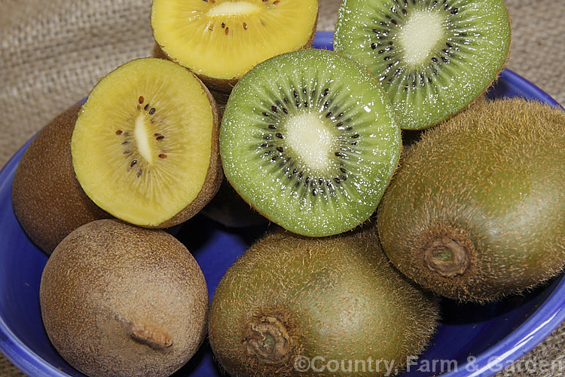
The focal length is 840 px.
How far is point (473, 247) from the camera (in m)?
0.209
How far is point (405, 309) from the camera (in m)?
0.226
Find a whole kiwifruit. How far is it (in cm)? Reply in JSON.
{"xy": [51, 185], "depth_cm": 25.4}
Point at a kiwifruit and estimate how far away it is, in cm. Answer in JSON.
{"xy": [310, 141], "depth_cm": 23.4}
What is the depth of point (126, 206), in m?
0.237
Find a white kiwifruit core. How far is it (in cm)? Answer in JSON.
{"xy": [310, 139], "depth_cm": 23.4}
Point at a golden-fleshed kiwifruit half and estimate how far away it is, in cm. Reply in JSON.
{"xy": [149, 143], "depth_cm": 23.9}
